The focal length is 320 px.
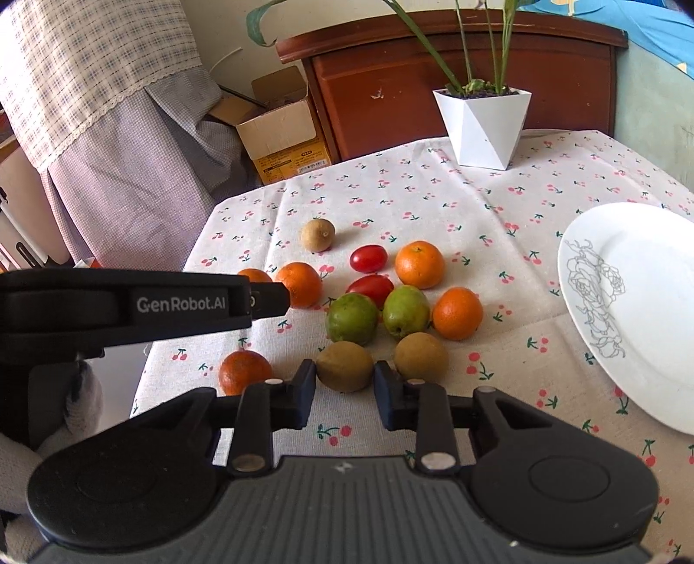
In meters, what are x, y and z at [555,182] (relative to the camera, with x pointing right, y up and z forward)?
(0.216, 0.110, 0.261)

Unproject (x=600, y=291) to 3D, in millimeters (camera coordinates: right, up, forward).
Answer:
(163, 0, 156)

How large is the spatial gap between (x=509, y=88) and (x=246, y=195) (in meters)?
0.351

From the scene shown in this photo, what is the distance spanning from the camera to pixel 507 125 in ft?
0.869

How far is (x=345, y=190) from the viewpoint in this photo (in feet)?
1.102

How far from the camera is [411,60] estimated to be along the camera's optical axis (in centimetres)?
29.5

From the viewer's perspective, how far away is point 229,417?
3.42 inches

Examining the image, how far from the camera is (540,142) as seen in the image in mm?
329

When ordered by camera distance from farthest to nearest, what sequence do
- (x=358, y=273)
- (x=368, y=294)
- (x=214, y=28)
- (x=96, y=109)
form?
(x=214, y=28), (x=96, y=109), (x=358, y=273), (x=368, y=294)

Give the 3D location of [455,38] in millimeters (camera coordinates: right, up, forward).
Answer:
(129, 288, 266)

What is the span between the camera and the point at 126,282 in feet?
0.228

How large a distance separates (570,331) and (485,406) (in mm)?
122

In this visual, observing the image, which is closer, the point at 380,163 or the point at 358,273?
the point at 358,273

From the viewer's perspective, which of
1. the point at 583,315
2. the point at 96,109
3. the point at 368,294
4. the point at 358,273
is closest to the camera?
the point at 583,315

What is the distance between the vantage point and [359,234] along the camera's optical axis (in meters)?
0.270

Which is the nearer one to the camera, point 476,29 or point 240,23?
point 476,29

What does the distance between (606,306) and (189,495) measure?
0.713 ft

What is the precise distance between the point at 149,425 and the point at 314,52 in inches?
14.33

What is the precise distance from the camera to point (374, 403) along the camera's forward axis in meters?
0.161

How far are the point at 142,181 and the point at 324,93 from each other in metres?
0.303

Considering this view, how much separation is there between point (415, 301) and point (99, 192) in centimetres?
49.7

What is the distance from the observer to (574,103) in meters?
0.308

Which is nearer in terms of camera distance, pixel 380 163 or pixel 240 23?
pixel 380 163
